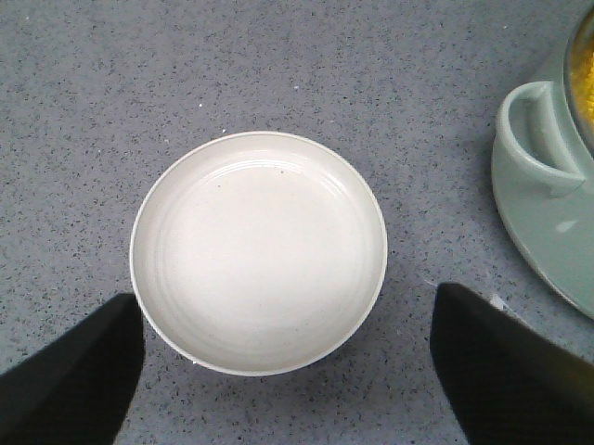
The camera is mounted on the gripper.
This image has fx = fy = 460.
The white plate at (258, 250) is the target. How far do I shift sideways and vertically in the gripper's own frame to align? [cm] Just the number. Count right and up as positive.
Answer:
[-1.7, -9.8]
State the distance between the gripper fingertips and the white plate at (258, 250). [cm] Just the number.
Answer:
24.9
